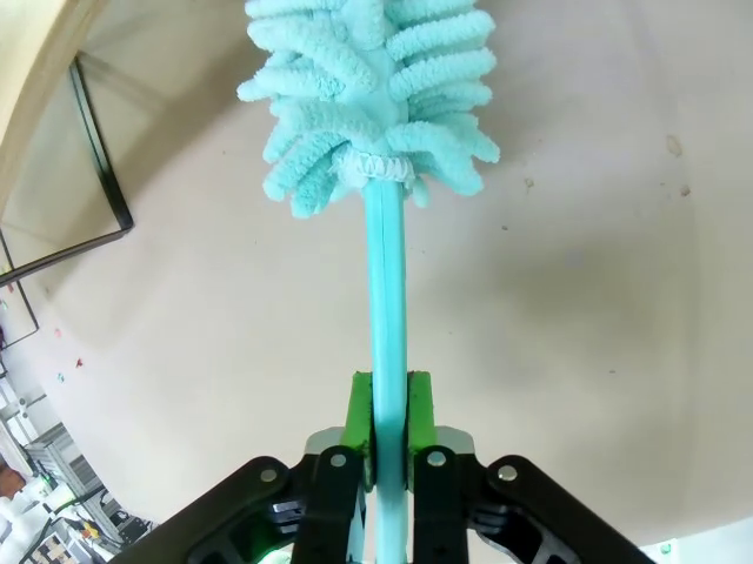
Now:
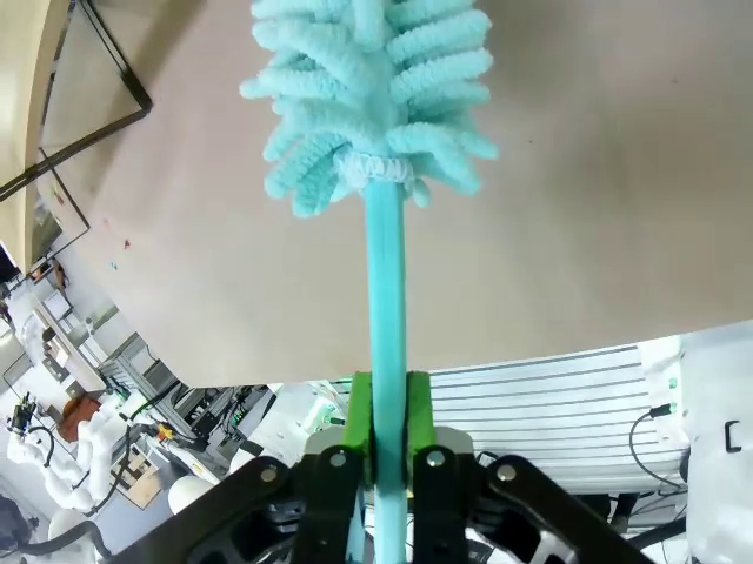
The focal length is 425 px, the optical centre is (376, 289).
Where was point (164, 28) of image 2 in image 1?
[164, 134]
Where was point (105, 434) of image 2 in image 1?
[27, 522]
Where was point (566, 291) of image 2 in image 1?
[605, 506]
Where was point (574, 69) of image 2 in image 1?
[678, 297]
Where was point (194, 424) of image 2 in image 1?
[122, 528]
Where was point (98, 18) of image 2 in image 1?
[85, 94]
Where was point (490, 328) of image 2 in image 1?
hidden
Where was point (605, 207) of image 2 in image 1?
[668, 432]
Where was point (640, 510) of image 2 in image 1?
out of view
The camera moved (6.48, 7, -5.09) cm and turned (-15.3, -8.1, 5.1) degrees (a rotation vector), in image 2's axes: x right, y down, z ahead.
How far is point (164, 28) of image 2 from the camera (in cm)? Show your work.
Match in image 1: (164, 134)
Lens distortion: too large to triangulate
Estimated depth ≈ 31.1 cm
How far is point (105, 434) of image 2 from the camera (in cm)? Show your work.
Match in image 1: (27, 522)
Lens distortion: too large to triangulate
Estimated depth ≈ 177.6 cm
